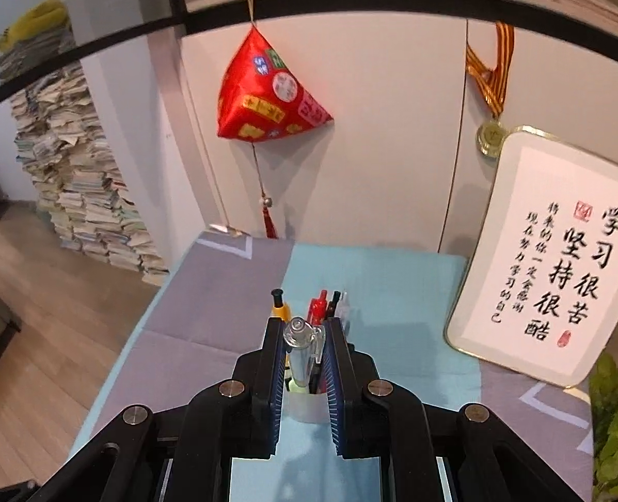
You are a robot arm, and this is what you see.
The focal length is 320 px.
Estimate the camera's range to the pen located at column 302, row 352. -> About 0.120 m from the camera.
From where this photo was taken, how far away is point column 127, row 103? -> The camera is 0.543 m from point column 127, row 103.
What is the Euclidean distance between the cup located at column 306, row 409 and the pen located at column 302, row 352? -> approx 0.165 m
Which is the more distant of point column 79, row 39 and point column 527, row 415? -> Point column 79, row 39 is the more distant one.
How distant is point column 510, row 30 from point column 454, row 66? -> That's roughly 0.122 m.
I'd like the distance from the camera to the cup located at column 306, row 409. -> Approximately 0.253 m.
